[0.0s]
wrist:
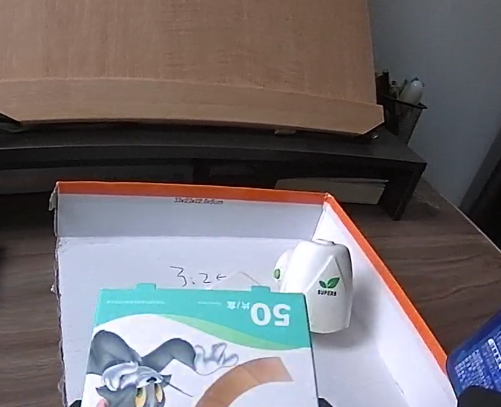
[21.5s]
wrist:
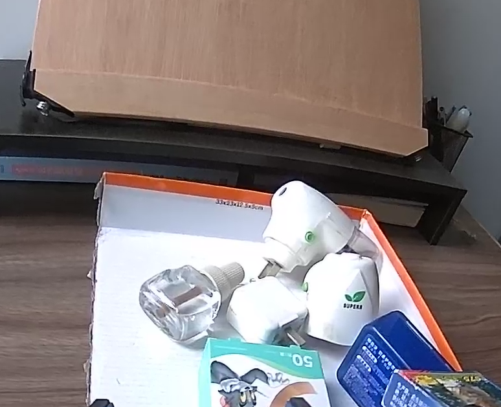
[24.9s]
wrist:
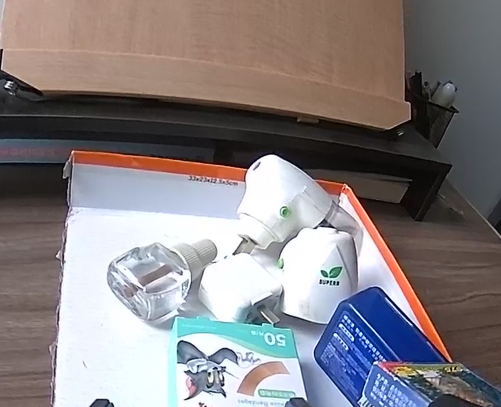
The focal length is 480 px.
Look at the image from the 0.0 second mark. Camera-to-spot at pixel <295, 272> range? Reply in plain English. From the lens, the spot at pixel <295, 272> is about 31.3 centimetres away.
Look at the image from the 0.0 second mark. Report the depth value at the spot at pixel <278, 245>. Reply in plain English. From the lens, the spot at pixel <278, 245> is about 41.7 centimetres away.
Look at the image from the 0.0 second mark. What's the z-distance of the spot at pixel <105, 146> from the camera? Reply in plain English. The depth at the spot at pixel <105, 146> is 34.0 centimetres.
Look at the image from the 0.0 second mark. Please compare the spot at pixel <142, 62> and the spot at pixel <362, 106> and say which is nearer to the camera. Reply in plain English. Of the spot at pixel <362, 106> and the spot at pixel <142, 62>, the one nearer the lens is the spot at pixel <142, 62>.
